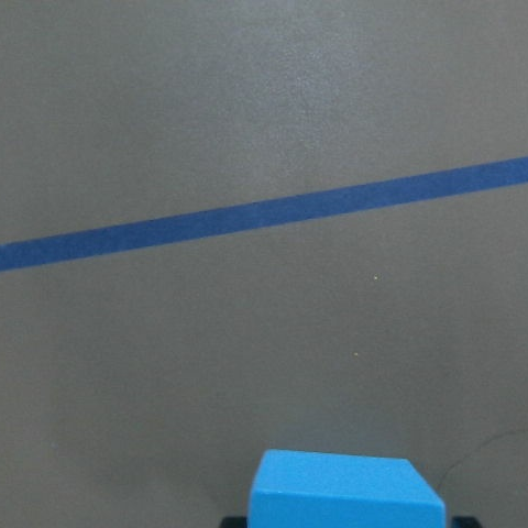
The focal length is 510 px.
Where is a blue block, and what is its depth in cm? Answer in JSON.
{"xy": [303, 490], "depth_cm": 13.2}
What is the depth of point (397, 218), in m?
0.191
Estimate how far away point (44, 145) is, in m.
0.194
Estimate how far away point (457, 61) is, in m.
0.200
